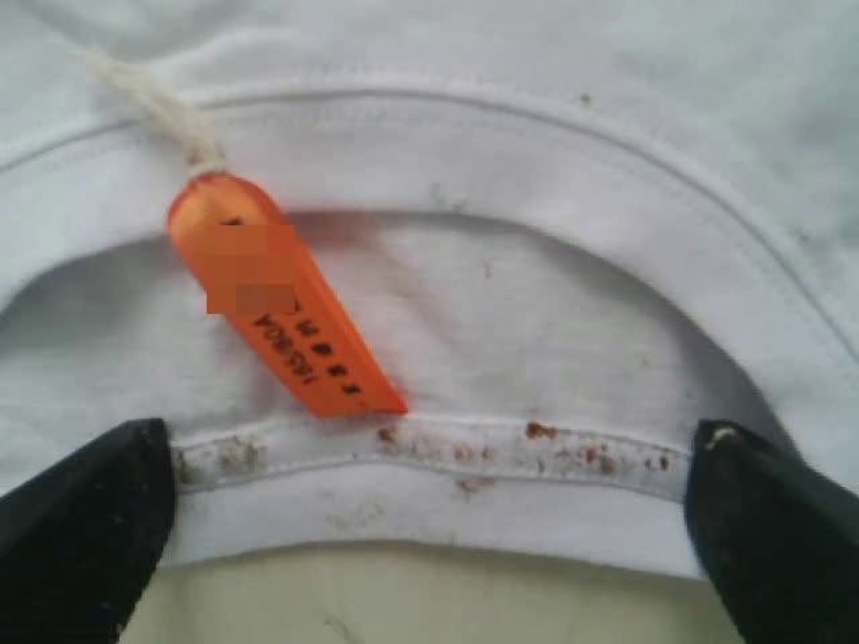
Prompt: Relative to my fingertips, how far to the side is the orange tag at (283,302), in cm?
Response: left: 2.4cm

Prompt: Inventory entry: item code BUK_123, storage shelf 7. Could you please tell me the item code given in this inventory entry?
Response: BUK_123

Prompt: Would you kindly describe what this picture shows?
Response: A white garment with a stitched neckline and brownish specks along its inner seam lies with a small printed tag on a string resting on it, while two dark gripper fingers show at the lower left and right edges.

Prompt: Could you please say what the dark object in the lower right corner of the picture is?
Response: It appears to be one of the gripper's fingers.

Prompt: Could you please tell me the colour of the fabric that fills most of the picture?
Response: The fabric is white.

